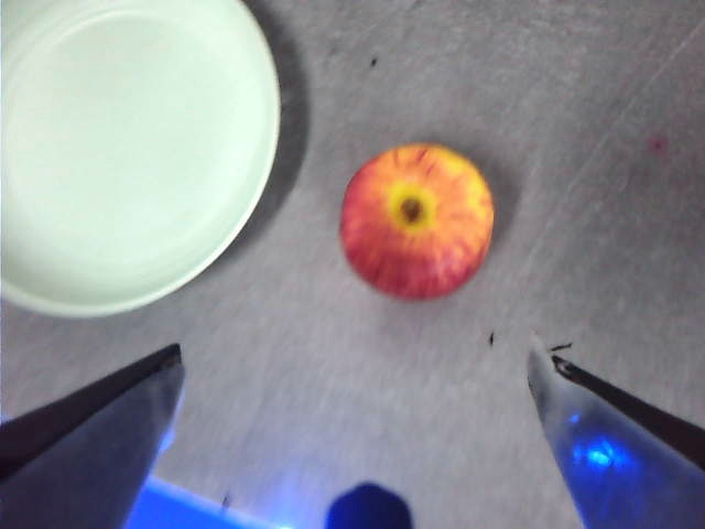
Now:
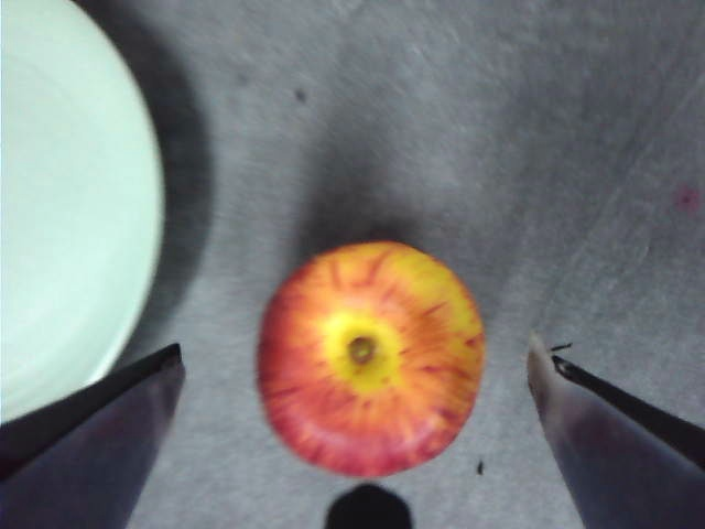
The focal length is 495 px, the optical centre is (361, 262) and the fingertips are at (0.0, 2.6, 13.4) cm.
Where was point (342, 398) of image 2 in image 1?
[396, 235]
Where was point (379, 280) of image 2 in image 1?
[424, 160]
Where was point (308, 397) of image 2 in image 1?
[374, 234]
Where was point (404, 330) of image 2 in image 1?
[439, 191]
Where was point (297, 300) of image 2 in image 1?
[370, 174]
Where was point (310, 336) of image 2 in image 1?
[377, 196]
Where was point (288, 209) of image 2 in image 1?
[361, 142]
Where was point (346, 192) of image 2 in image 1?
[403, 131]
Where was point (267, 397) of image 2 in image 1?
[346, 236]
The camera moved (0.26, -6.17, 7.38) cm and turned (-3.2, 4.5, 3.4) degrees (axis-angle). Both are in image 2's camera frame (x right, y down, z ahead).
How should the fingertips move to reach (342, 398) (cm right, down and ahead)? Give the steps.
Match in image 1: (396, 235)
Lens distortion: small
Without the rotation = (396, 235) rotated by (3.2, -4.5, -3.4) degrees = (355, 206)
Shift in y = 206 - 398 = -192 px
Pixels from centre = 206 - 262 = -56 px
Depth = (focal length × move down - pixels from centre × move ahead) / shift = (495 × (-6.17) - (-56) × 7.38) / (-192) = (-3054.15 - (-413.28)) / (-192) = -2640.87 / (-192) = 13.8 cm
Right of the camera = (x - centre x) × depth / focal length = (342 - 361) × 13.8 / 495 = -0.5 cm
Down from the camera = (y - centre y) × depth / focal length = (398 - 262) × 13.8 / 495 = 3.8 cm
Offset = (right, down, depth) - fingertips = (-0.5, 3.8, 13.8) - (0.0, 2.6, 13.4) = (-0.5, 1.2, 0.4) cm
Is that point where the fingertips would close? maybe
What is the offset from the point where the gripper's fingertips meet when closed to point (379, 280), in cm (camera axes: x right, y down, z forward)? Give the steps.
Match in image 1: (424, 160)
Lens distortion: small
Without the rotation = (424, 160) rotated by (3.2, -4.5, -3.4) degrees = (378, 129)
Shift in y = 129 - 280 = -151 px
Pixels from centre = 129 - 262 = -133 px
Depth = (focal length × move down - pixels from centre × move ahead) / shift = (495 × (-6.17) - (-133) × 7.38) / (-151) = (-3054.15 - (-981.54)) / (-151) = -2072.61 / (-151) = 13.7 cm
Right of the camera = (x - centre x) × depth / focal length = (379 - 361) × 13.7 / 495 = 0.5 cm
Down from the camera = (y - centre y) × depth / focal length = (280 - 262) × 13.7 / 495 = 0.5 cm
Offset = (right, down, depth) - fingertips = (0.5, 0.5, 13.7) - (0.0, 2.6, 13.4) = (0.5, -2.1, 0.3) cm
Is that point where the fingertips would close? no
